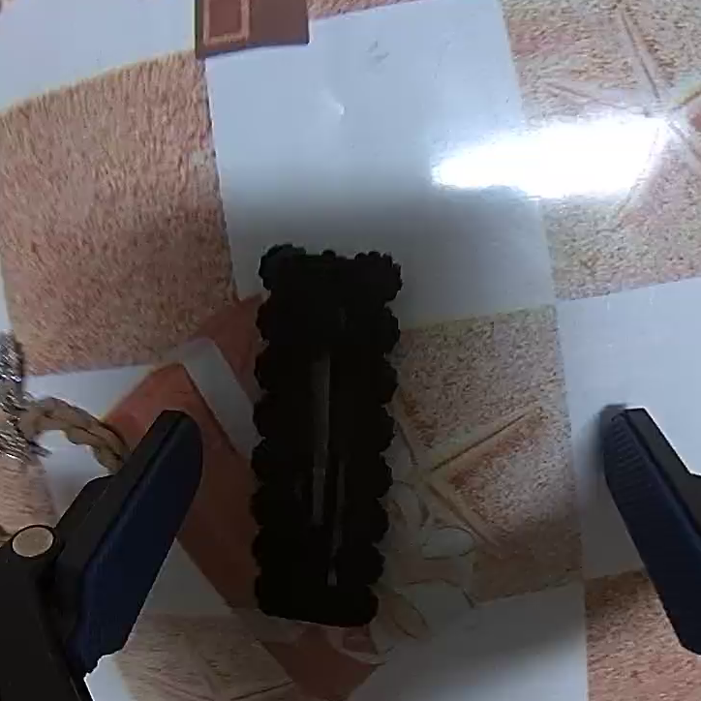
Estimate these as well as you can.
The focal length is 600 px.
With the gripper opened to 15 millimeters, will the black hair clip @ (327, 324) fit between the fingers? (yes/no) No
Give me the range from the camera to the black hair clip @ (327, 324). 113 millimeters
